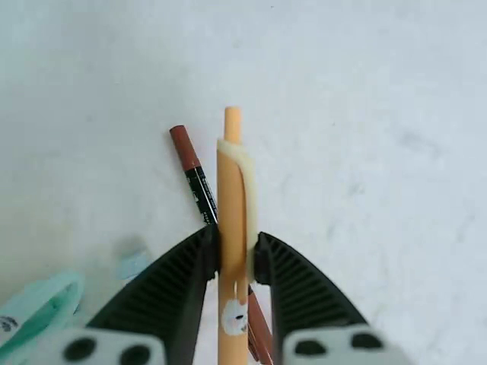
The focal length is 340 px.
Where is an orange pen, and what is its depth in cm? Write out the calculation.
Pixel: (232, 175)
Edge pixels: (219, 235), (257, 235)
Span in pixels = 257 − 219 = 38 px
True span ≈ 1.4 cm
Distance from the camera = focal length × true span ÷ span in pixels = 340 × 1.4 ÷ 38 = 12.5 cm
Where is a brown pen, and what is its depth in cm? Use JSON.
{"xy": [194, 179], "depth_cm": 20.5}
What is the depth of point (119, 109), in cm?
20.9
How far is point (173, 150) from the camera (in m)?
0.211
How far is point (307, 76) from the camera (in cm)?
21.3
